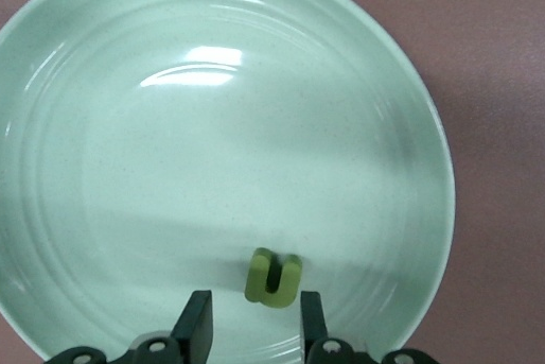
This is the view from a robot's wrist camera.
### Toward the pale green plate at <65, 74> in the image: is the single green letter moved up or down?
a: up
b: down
a

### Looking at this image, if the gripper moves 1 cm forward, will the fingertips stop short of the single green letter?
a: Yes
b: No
a

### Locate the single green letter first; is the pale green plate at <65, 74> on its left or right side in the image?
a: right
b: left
b

